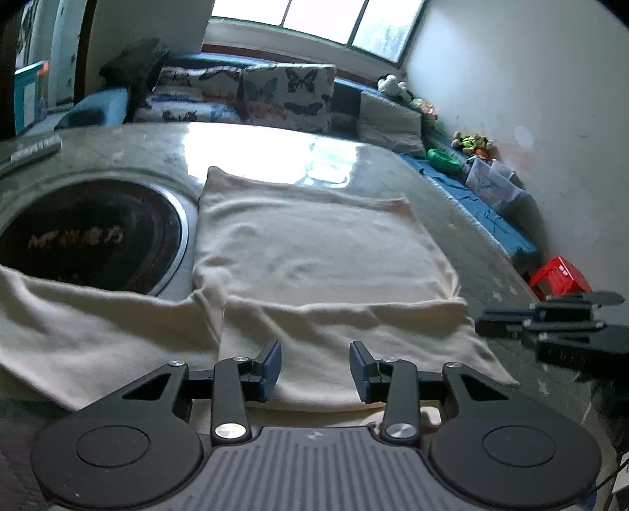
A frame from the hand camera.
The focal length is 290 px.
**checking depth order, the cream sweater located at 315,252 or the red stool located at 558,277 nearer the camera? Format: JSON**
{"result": "cream sweater"}

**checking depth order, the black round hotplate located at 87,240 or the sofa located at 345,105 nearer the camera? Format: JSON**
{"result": "black round hotplate"}

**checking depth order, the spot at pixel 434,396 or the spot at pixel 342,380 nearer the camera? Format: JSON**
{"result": "spot at pixel 434,396"}

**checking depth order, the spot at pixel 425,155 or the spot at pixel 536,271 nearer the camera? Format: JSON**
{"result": "spot at pixel 536,271"}

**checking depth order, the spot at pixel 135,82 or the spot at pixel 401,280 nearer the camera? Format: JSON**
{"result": "spot at pixel 401,280"}

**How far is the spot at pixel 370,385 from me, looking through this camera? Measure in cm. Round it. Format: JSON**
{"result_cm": 10}

